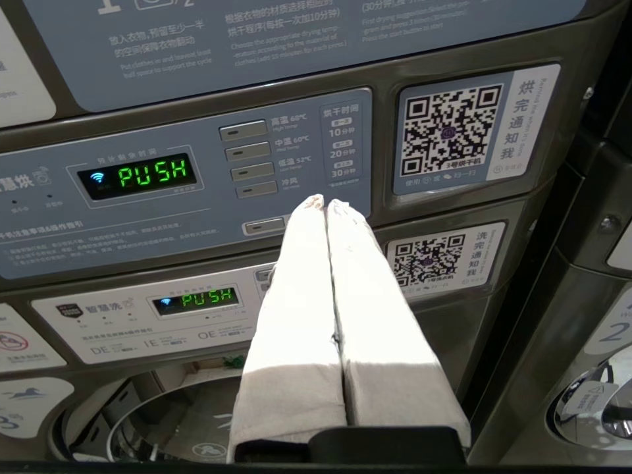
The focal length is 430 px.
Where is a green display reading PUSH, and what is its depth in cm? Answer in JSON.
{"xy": [157, 173], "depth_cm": 26.8}
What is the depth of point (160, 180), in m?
0.271
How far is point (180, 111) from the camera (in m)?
0.239
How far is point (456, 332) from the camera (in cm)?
48.2
